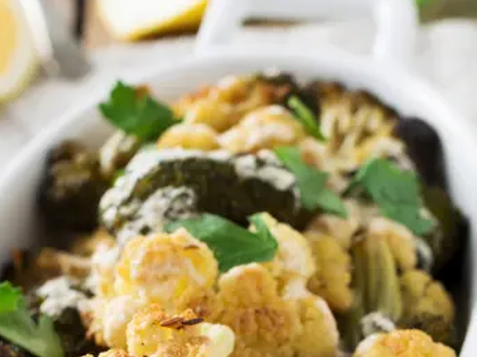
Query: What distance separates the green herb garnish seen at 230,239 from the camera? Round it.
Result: 0.48 meters
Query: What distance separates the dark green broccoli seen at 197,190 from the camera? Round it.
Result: 0.50 meters
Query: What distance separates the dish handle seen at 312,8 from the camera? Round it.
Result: 0.59 meters
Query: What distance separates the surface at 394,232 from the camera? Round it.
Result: 0.51 meters
